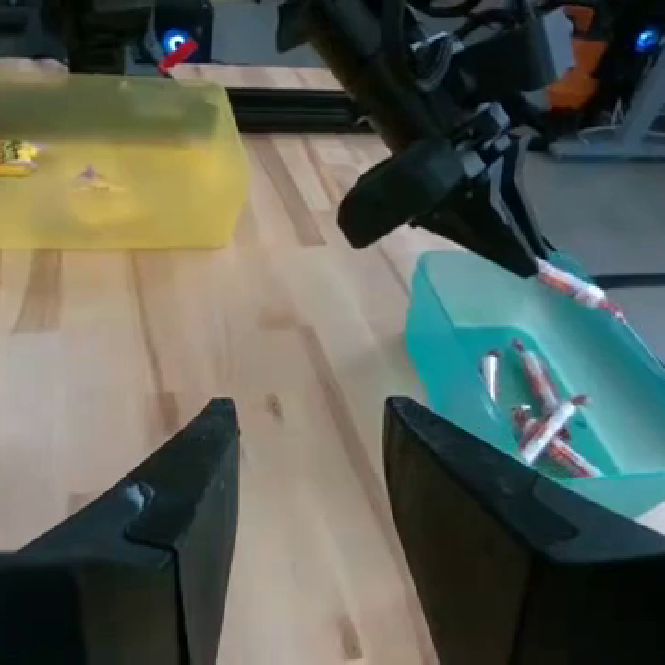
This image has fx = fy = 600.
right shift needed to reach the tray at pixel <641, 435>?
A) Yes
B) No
A

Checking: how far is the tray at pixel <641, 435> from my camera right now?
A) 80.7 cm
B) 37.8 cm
B

